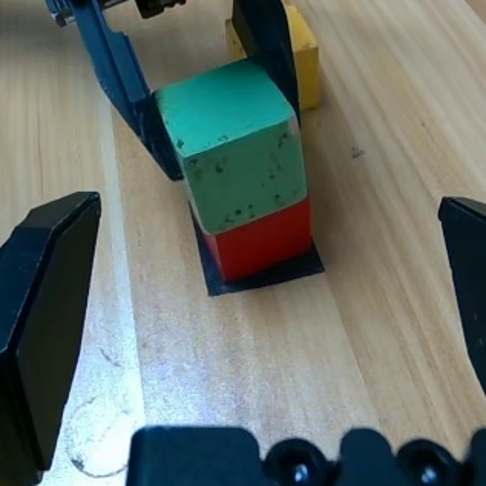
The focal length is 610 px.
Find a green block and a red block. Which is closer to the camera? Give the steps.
Green block: pixel (229, 147), depth: about 20.2 cm
Red block: pixel (259, 241), depth: about 24.2 cm
Compare the depths: 20.2 < 24.2
Closer: green block
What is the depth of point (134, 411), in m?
0.22
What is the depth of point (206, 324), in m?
0.24
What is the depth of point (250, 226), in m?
0.23
